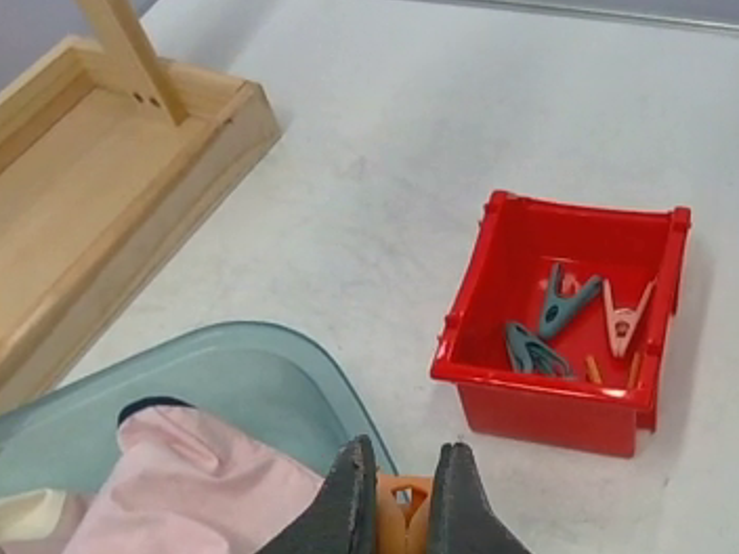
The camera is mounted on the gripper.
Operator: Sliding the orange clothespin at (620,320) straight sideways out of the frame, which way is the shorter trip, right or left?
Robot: right
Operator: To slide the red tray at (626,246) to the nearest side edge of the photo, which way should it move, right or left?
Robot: right
